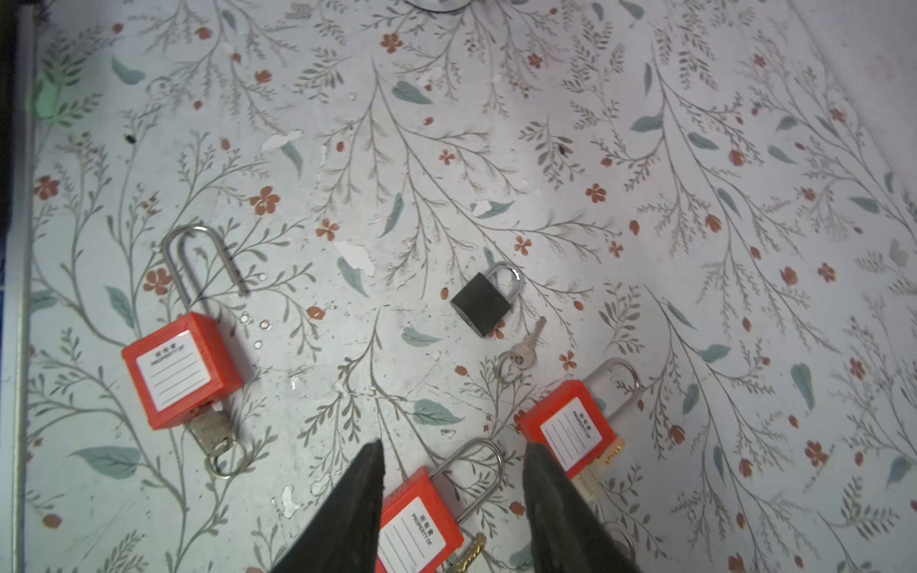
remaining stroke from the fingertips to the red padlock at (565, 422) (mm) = 73
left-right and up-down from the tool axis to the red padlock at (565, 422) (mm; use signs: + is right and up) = [68, -72]
